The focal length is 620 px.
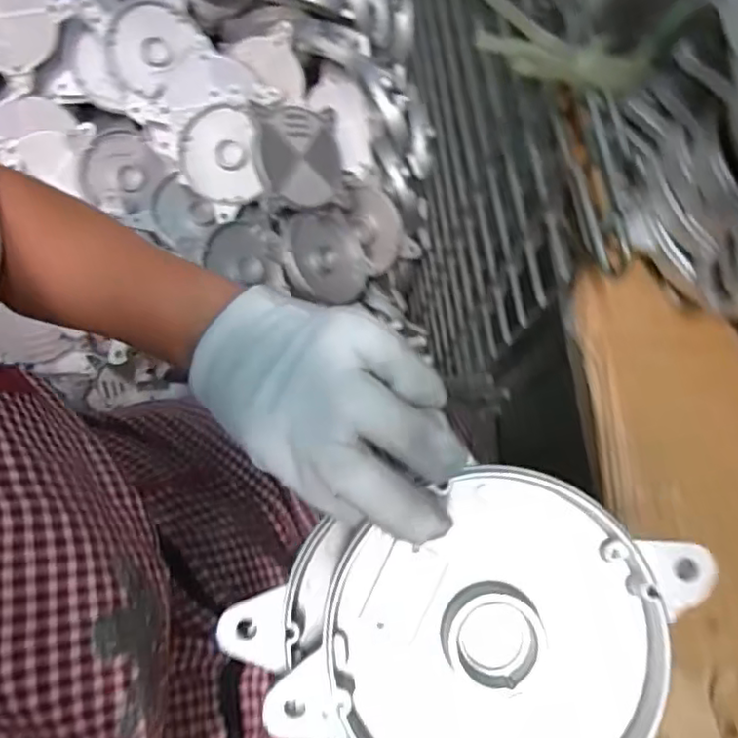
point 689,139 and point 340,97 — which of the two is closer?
point 689,139

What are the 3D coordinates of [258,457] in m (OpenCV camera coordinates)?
(-0.049, 0.039, 0.276)

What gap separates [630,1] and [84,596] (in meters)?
0.452

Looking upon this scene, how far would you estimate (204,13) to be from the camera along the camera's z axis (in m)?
0.930

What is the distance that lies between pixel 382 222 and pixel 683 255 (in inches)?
22.68

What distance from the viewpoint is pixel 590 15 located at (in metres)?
0.409

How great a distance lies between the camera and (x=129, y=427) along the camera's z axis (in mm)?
492

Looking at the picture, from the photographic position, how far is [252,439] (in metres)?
0.274

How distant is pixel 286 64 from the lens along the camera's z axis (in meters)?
0.883

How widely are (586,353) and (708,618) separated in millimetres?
171

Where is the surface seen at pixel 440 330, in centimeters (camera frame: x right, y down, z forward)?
(10.3, -5.8, 91.3)

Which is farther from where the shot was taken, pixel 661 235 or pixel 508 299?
pixel 508 299

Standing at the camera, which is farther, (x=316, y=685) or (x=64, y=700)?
(x=316, y=685)

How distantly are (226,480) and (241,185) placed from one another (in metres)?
0.503

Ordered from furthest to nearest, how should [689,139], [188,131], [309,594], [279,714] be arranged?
1. [188,131]
2. [689,139]
3. [309,594]
4. [279,714]

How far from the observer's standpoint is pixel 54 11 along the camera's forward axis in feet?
2.612

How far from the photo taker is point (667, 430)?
1.373 feet

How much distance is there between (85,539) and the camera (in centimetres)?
26.2

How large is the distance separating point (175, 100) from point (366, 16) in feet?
1.019

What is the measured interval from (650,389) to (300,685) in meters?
0.296

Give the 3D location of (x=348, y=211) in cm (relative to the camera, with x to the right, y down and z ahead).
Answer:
(-3.1, -23.6, 92.2)

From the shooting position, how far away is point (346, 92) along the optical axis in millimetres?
893

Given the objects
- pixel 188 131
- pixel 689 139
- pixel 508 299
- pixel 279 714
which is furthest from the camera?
pixel 188 131
